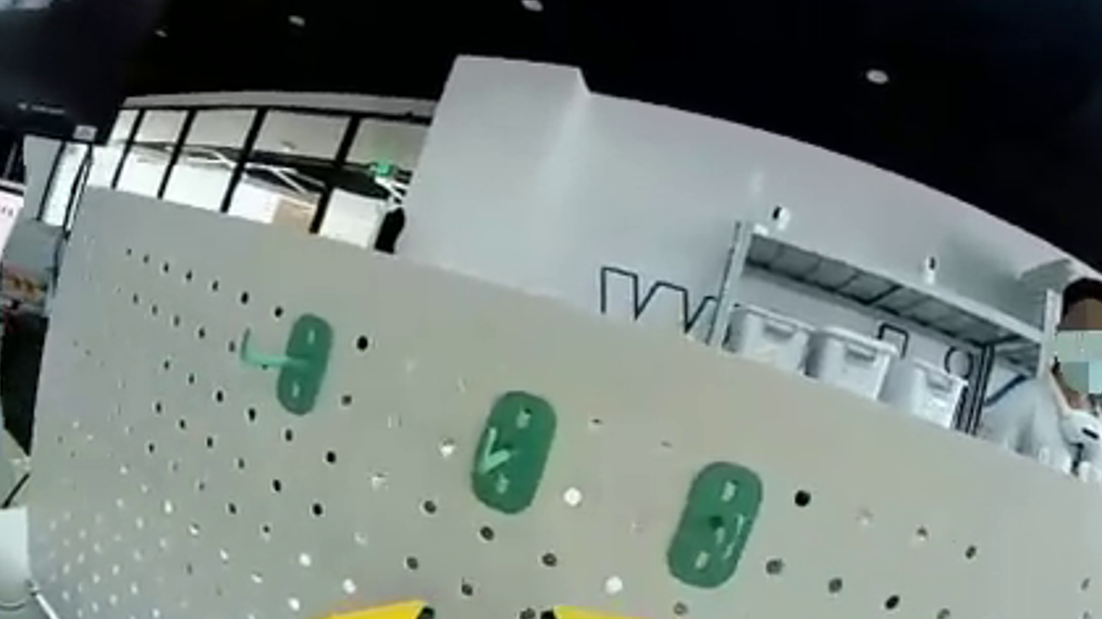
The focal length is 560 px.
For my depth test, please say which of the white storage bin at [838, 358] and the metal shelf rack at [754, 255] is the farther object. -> the metal shelf rack
